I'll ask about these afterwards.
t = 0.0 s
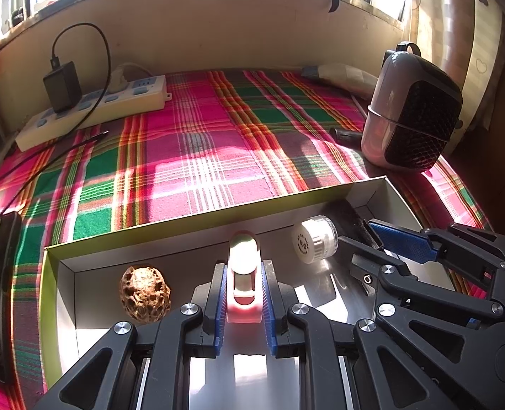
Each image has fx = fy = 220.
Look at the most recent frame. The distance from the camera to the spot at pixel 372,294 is 4.9 inches.
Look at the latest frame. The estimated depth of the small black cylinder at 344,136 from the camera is 9.1 inches.
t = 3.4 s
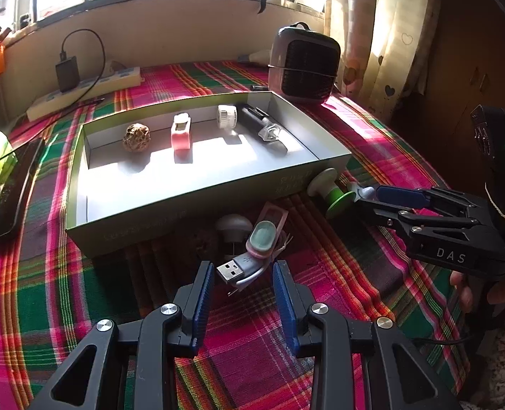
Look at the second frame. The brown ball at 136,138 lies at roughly 7.2 inches from the camera.
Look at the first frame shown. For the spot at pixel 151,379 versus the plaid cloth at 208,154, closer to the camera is the spot at pixel 151,379.
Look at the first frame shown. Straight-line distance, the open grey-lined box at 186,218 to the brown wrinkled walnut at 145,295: 1.8 inches.
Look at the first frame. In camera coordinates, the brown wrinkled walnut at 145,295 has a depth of 3.5 inches.
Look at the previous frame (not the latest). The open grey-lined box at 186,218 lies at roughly 4.4 inches from the camera.
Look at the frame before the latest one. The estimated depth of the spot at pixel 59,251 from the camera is 3.5 inches.
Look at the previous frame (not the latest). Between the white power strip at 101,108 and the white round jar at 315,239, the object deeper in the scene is the white power strip.
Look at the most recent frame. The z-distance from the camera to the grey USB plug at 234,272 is 4.8 inches.
